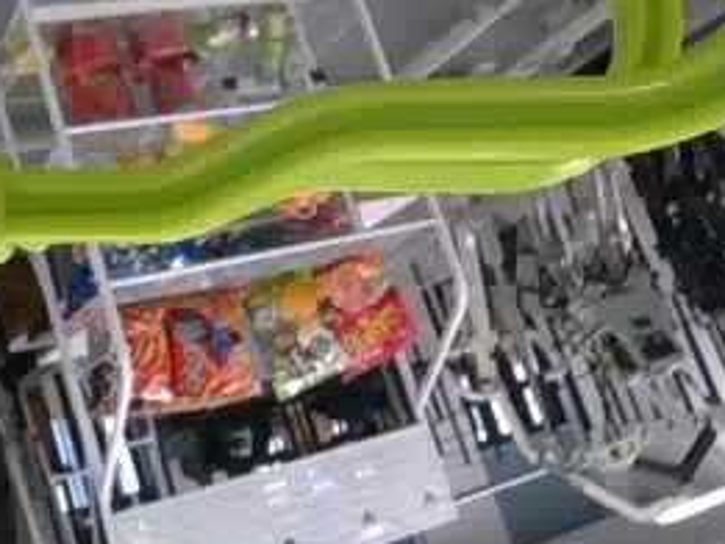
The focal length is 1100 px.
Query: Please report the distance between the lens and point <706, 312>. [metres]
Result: 4.403 m.
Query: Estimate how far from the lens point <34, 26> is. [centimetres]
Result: 176.0 cm.
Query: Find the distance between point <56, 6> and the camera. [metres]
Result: 1.894 m.
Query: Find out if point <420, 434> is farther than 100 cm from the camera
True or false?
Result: True.
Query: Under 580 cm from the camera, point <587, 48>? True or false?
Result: True.
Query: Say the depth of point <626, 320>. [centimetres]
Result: 374.6 cm.
